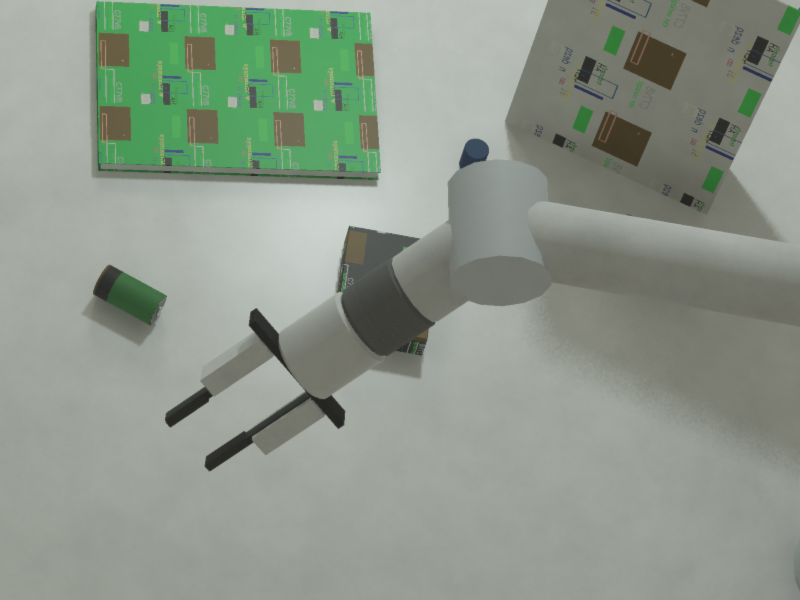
Depth of the book at <235, 91> minus depth of the spot at pixel <490, 196>, in metres?
=> 0.41m
What distance is the battery at <129, 294> from the camera at, in metres?
=> 2.33m
How far is the cylinder at <474, 152> from where the picture was taken, in metres?
=> 2.44m
